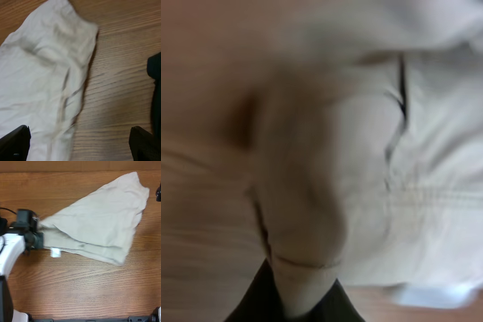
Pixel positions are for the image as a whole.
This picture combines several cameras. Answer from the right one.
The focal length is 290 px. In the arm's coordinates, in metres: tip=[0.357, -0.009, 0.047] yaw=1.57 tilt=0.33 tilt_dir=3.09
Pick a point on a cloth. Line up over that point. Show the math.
Cloth: at (315, 179)
Spot straight below the gripper: (294, 211)
Error right in the picture ≈ 0.010 m
Error up in the picture ≈ 0.018 m
Picture right, in the arm's axes = (cos(yaw), sin(yaw)) = (cos(1.57), sin(1.57)) = (0.001, 1.000)
Picture up, in the arm's axes = (-sin(yaw), cos(yaw)) = (-1.000, 0.001)
Move = error right * picture right + error up * picture up = 0.010 * (0.001, 1.000) + 0.018 * (-1.000, 0.001) = (-0.018, 0.010) m
Goal = tip + move = (0.357, -0.009) + (-0.018, 0.010) = (0.339, 0.001) m
Distance to move = sqrt((-0.018)^2 + 0.010^2) = 0.021 m
Already lined up (within 0.02 m)? 0.021 >= 0.02, so no
